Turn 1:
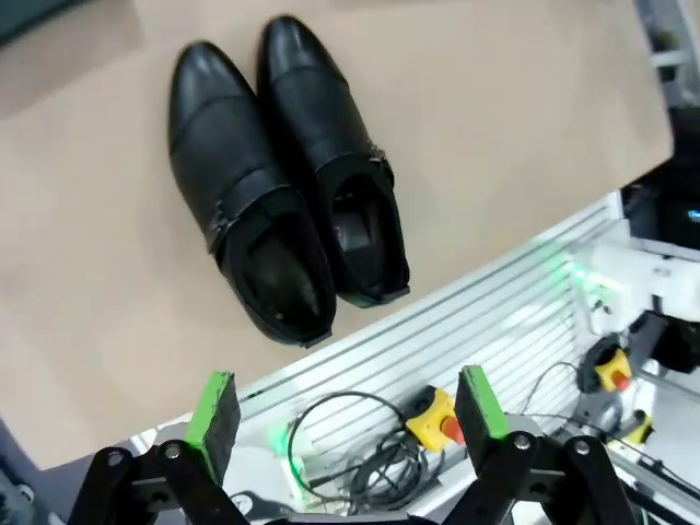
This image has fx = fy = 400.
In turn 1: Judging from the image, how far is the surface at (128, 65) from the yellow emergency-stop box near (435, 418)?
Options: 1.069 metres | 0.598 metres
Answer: 0.598 metres
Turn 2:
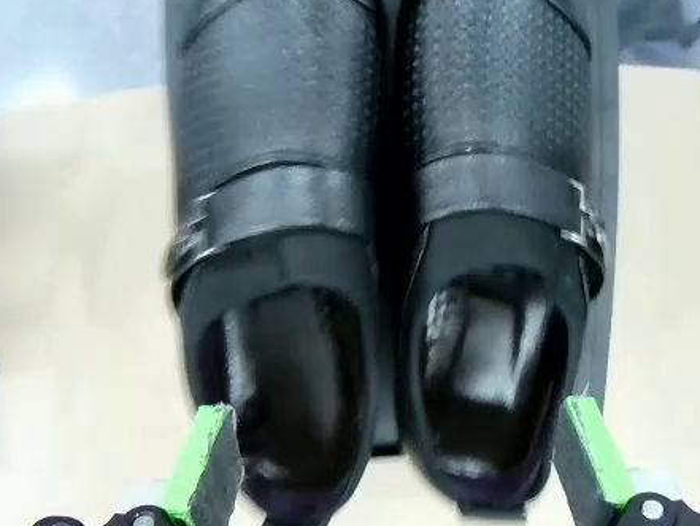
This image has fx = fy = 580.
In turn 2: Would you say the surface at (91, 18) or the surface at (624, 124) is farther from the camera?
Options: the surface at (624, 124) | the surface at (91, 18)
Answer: the surface at (91, 18)
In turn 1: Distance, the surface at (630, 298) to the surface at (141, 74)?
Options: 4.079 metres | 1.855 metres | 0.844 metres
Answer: 0.844 metres
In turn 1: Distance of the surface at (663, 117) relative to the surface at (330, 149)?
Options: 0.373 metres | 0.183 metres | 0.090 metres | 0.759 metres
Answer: 0.759 metres
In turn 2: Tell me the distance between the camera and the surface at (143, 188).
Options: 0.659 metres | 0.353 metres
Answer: 0.353 metres
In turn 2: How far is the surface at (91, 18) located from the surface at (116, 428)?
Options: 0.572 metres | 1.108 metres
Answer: 1.108 metres
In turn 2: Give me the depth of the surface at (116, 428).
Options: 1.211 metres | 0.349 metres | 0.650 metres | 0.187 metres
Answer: 0.349 metres
